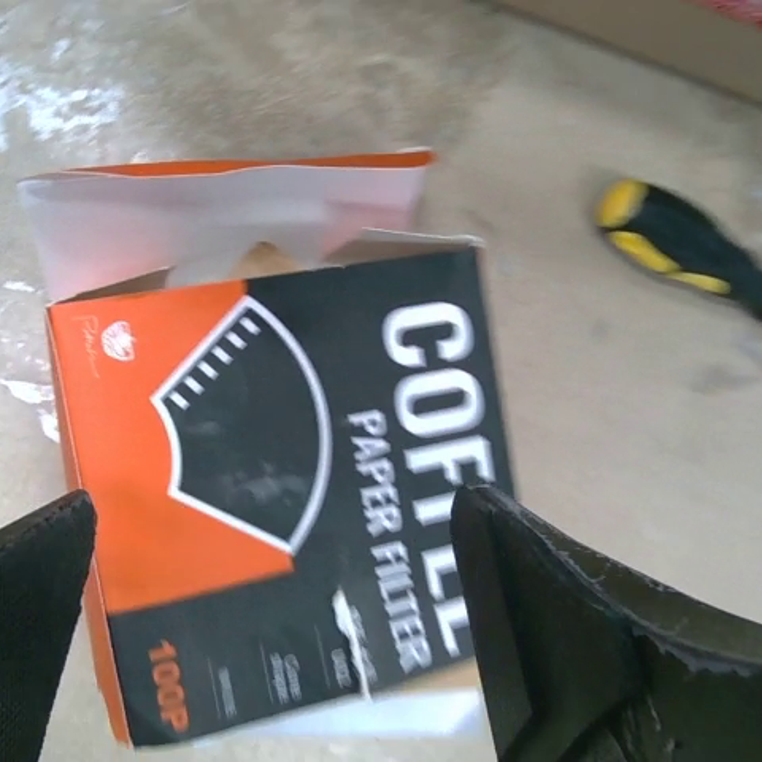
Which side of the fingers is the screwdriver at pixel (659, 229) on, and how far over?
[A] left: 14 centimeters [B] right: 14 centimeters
[B]
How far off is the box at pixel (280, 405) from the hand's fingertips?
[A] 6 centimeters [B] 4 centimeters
[A]
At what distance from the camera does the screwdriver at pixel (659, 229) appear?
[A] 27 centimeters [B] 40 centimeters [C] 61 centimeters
[A]
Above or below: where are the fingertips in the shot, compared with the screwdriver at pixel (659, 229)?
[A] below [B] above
[A]
